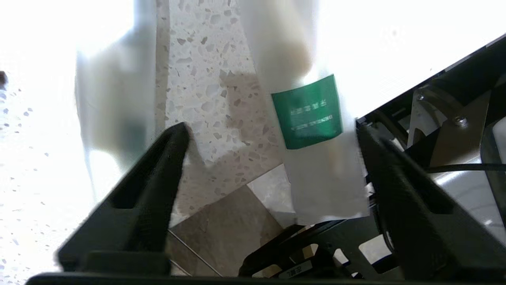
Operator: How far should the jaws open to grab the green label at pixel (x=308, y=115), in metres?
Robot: About 0.028 metres, judging by the image.
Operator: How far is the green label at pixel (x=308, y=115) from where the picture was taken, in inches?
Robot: That's 4.4 inches.
